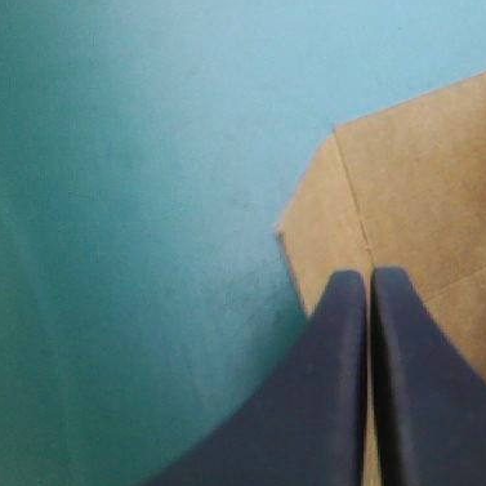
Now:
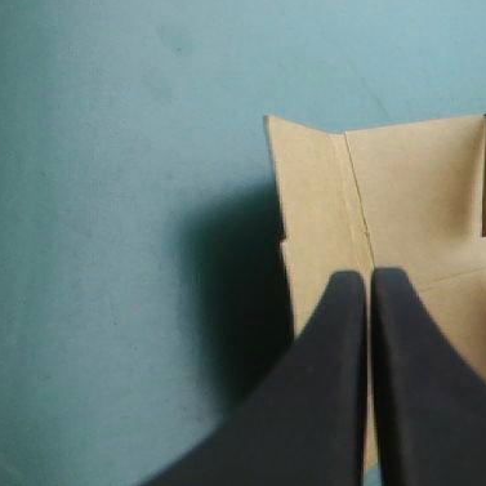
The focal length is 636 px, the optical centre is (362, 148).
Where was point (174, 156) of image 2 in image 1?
[159, 253]
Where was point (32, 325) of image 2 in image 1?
[82, 448]
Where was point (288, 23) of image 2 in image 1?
[229, 78]
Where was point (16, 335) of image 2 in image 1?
[71, 461]
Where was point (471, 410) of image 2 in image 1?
on the gripper
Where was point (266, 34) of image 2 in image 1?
[210, 99]
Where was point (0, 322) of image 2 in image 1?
[55, 455]
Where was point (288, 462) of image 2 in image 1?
on the gripper
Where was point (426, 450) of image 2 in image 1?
on the gripper
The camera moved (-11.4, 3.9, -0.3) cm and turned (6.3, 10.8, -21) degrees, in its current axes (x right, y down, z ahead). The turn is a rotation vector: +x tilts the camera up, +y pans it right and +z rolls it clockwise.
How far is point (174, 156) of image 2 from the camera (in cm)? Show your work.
In image 1: (159, 253)
Lens distortion: small
Corrected for the turn = (159, 253) rotated by (-6.3, -10.8, 21) degrees = (-28, 225)
Parallax in x = -28 - 174 = -202 px
Pixels from centre = -28 - 362 = -390 px
Depth = (focal length * move right - pixels from centre * move ahead) / parallax = (636 * (-11.4) - (-390) * (-0.3)) / (-202) = (-7250.4 - 117) / (-202) = -7367.4 / (-202) = 36.5 cm
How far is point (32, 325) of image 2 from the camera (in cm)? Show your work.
In image 1: (82, 448)
Lens distortion: too large to triangulate
Depth by eye ~ 29.6 cm
